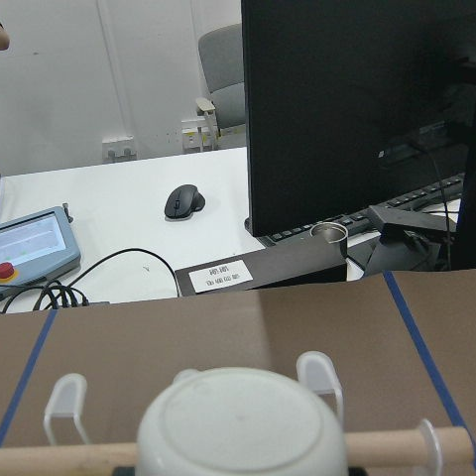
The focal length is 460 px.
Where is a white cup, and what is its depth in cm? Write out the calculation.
Location: (220, 421)
Endpoints: (142, 421), (337, 421)
Span in pixels = 337 - 142 = 195 px
True span ≈ 6.5 cm
Depth = focal length · true span / span in pixels = 460 · 6.5 / 195 = 15.3 cm
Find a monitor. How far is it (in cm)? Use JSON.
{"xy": [354, 83], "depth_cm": 50.2}
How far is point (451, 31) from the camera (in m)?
0.513
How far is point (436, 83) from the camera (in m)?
0.544
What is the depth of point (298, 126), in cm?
50.8
